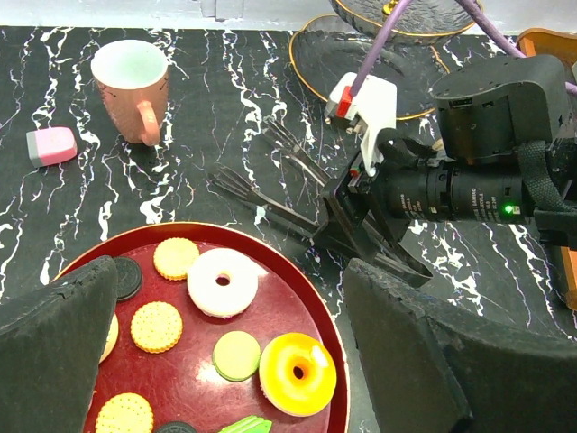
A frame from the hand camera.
Which way in the image, up or down, should the robot move the round red tray at (x=174, y=378) to put it at the white donut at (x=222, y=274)? -> Up.
In which horizontal direction in the image must the round red tray at (x=174, y=378) be moved to line up with the gripper? -> Right.
As pictured, are the gripper fingers to the right or the left of the white donut? -> Right.
